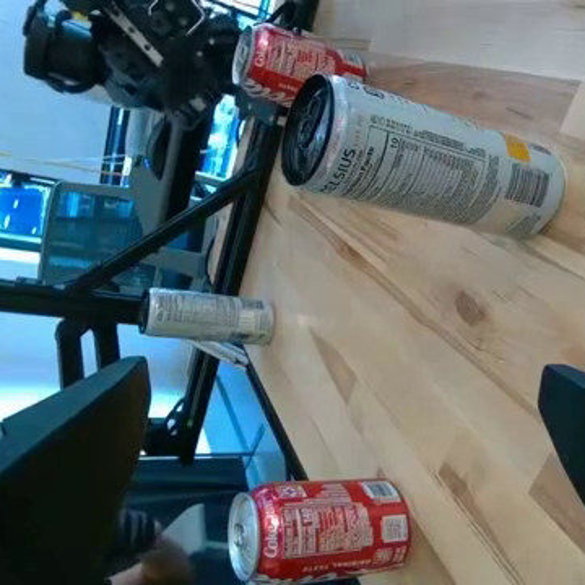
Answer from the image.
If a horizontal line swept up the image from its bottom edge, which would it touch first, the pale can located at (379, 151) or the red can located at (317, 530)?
The red can.
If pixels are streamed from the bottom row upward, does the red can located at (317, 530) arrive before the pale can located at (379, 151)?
Yes.
